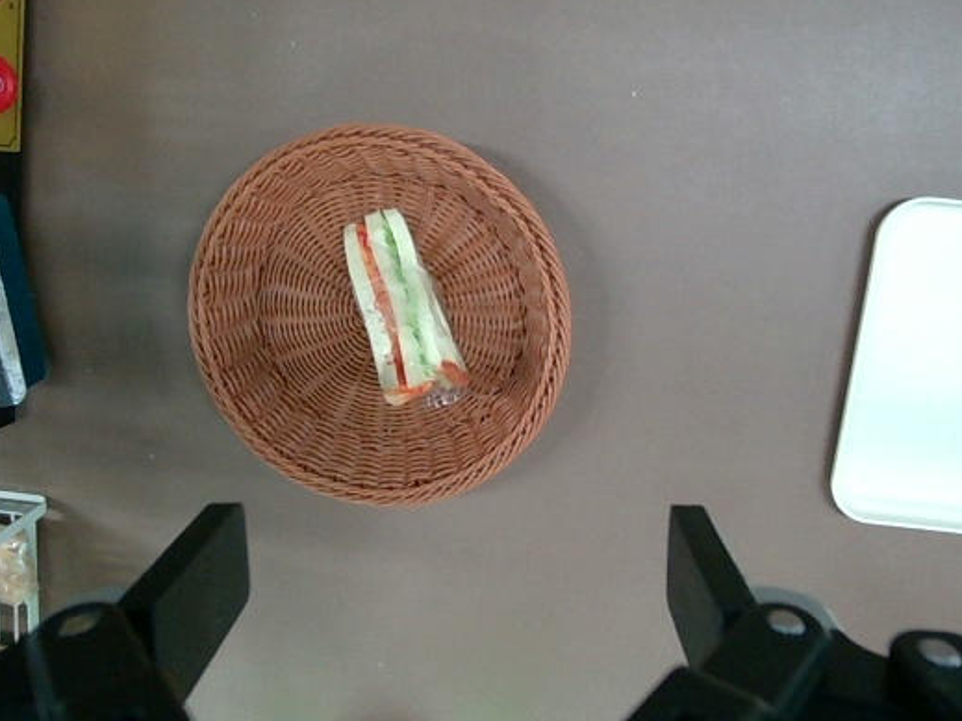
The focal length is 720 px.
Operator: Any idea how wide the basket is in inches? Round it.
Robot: Something like 11 in.
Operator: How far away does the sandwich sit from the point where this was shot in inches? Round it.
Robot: Around 20 in.
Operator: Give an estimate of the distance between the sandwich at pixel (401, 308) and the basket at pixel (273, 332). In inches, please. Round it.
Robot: I get 6 in.
